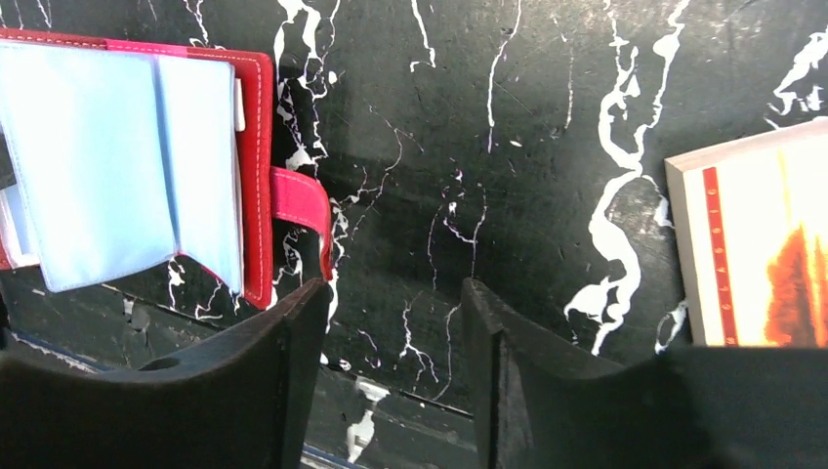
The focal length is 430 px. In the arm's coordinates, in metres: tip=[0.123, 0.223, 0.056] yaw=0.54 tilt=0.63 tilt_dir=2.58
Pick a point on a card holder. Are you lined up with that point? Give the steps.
Card holder: pixel (125, 161)
Going straight down, the gripper lands at: (426, 248)
Error right in the image ≈ -0.120 m
Error up in the image ≈ 0.039 m
Image right, in the arm's axes = (cos(yaw), sin(yaw)) = (cos(0.54), sin(0.54)) = (0.858, 0.514)
Image up, in the arm's axes = (-sin(yaw), cos(yaw)) = (-0.514, 0.858)
Move = error right * image right + error up * image up = -0.120 * (0.858, 0.514) + 0.039 * (-0.514, 0.858) = (-0.123, -0.028) m
Target = tip + move = (0.123, 0.223) + (-0.123, -0.028) = (0.000, 0.195) m
Distance to move = sqrt((-0.123)^2 + (-0.028)^2) = 0.126 m
Lined up (within 0.02 m)? 0.126 >= 0.02, so no
